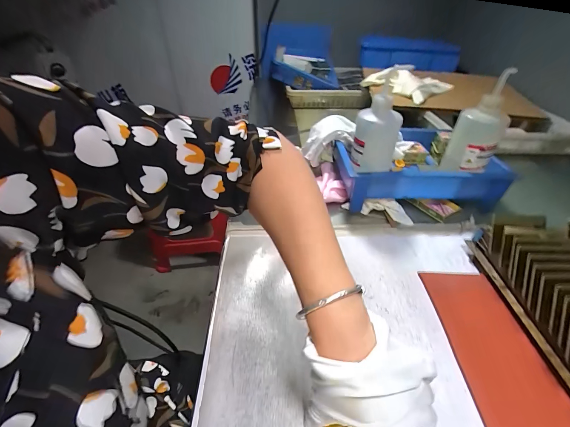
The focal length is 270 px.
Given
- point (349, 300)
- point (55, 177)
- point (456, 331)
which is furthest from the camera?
point (456, 331)

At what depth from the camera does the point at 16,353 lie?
0.127 metres

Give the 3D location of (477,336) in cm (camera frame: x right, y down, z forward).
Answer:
(23.5, 15.0, 33.1)

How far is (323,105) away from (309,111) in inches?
2.16

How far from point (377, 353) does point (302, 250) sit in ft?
0.306

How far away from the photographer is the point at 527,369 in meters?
0.302

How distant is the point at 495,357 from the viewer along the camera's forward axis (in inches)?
12.38

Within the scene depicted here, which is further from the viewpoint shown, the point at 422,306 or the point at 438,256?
the point at 438,256

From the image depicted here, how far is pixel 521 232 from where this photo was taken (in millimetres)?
350

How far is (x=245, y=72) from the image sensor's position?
158.0cm

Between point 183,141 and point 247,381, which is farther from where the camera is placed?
point 247,381

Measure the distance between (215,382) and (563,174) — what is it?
0.852m

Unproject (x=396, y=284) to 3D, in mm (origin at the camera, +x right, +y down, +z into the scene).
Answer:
(161, 102, 392)

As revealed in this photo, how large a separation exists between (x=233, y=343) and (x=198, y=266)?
3.736 feet

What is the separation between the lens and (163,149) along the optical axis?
0.199 m

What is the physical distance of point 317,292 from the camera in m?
0.211

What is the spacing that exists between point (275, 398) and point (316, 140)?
0.484 m

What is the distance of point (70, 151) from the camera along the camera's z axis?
0.152 meters

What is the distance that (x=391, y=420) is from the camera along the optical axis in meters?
0.199

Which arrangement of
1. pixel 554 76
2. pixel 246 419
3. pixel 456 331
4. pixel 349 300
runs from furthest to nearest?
1. pixel 554 76
2. pixel 456 331
3. pixel 246 419
4. pixel 349 300

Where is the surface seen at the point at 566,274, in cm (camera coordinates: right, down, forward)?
(31.4, 6.8, 30.2)

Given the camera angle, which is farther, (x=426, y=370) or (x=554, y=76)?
(x=554, y=76)

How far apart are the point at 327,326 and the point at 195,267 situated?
1294 millimetres
